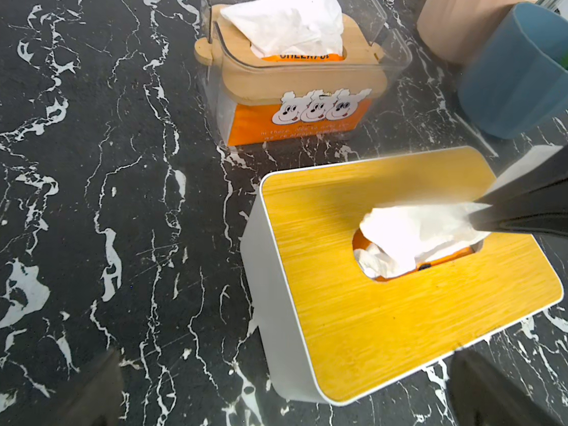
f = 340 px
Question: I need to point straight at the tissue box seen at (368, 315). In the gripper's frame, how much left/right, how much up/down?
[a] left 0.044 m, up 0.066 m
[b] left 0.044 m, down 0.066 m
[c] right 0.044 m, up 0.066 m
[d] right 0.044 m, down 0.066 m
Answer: [d]

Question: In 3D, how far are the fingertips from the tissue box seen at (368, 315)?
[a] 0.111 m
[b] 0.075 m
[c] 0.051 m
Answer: [a]

